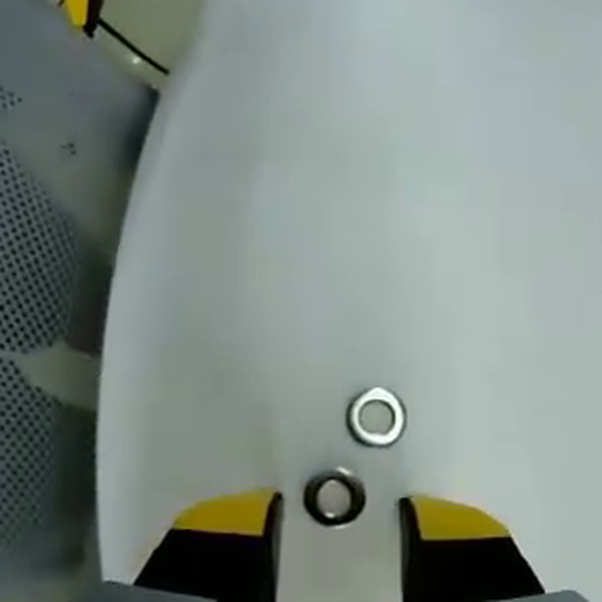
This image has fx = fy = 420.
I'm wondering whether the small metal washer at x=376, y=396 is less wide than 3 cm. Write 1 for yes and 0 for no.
1
